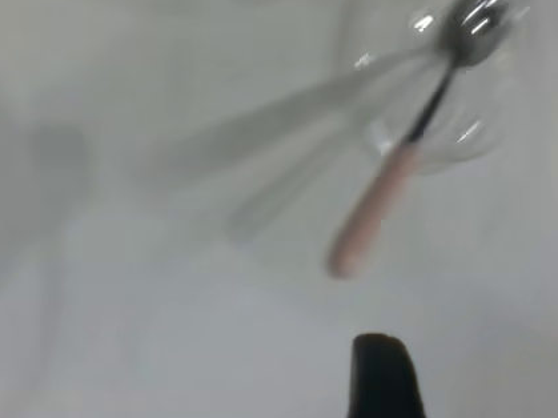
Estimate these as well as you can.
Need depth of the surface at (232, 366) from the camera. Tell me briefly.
Roughly 31.2 centimetres from the viewpoint.

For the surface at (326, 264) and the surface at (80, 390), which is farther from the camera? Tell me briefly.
the surface at (326, 264)

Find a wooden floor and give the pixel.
I'd need a view that shows the wooden floor, and this one doesn't.

